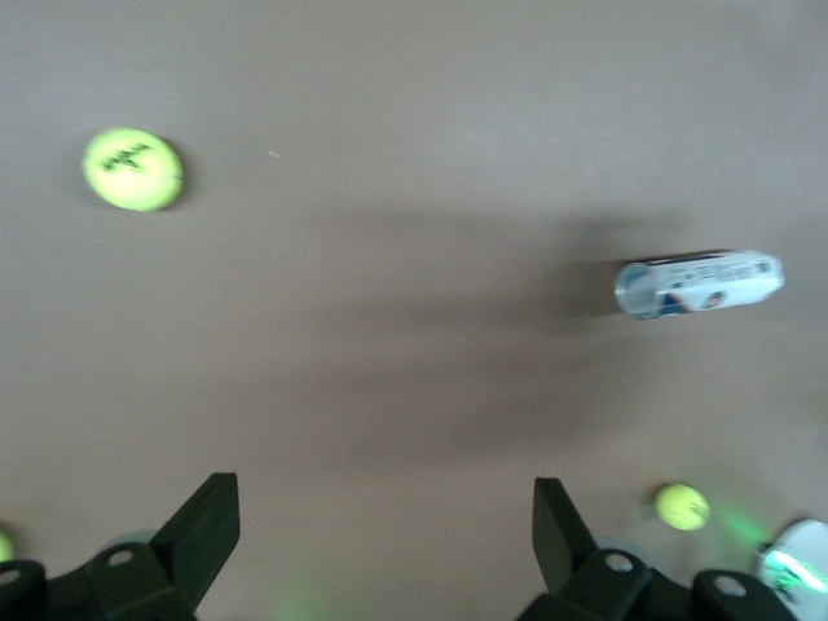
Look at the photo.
1. Can you confirm the ball at pixel (133, 167) lies to the right of the end effector? True or false?
false
2. Give the depth of the ball at pixel (133, 167) relative to the camera. (Unit: mm) No need to be exact.
approximately 409 mm
3. In image space from the wrist cam, does the gripper go up or down toward the ball at pixel (133, 167)?
up
